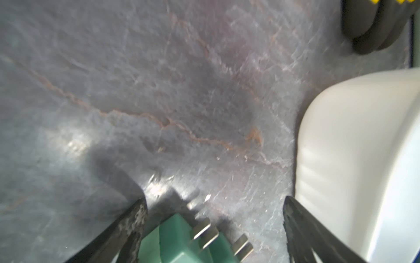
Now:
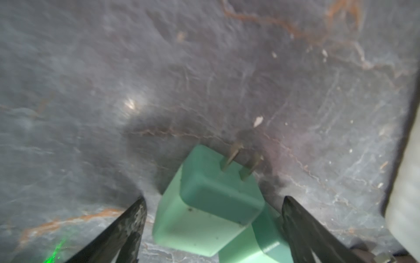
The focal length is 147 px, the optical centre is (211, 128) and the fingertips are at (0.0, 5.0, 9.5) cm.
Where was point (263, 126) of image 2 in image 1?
[210, 200]
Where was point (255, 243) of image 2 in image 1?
out of view
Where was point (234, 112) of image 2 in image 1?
[191, 193]
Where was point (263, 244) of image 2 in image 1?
out of view
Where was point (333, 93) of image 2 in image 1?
[252, 177]
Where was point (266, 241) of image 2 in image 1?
out of view
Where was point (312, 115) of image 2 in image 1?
[241, 191]
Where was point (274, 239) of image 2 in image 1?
out of view
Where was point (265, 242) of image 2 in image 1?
out of view
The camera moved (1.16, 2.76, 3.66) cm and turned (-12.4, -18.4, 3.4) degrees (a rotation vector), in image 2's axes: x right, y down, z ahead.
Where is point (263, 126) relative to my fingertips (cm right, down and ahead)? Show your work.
Same point in image 1: (210, 200)
Lens distortion: small, but non-square pixels can throw off triangulation
Estimated depth ~ 8.2 cm
Right of the camera = (x - centre x) * depth / focal length = (263 - 211) * 8.2 / 147 = 2.9 cm
Down from the camera = (y - centre y) * depth / focal length = (126 - 128) * 8.2 / 147 = -0.1 cm
From the fingertips = (right, down, depth) - fingertips = (2.9, -0.1, 8.2) - (0.0, 5.0, 9.5) = (2.9, -5.1, -1.3) cm
Between the fingers? no
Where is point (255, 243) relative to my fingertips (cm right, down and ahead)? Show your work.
Same point in image 1: out of view, so can't triangulate
Estimated depth ~ 8.7 cm
Right of the camera ~ 2.6 cm
Down from the camera ~ 6.3 cm
From the fingertips = (right, down, depth) - fingertips = (2.6, 6.3, 8.7) - (0.0, 5.0, 9.5) = (2.6, 1.3, -0.8) cm
Between the fingers? maybe
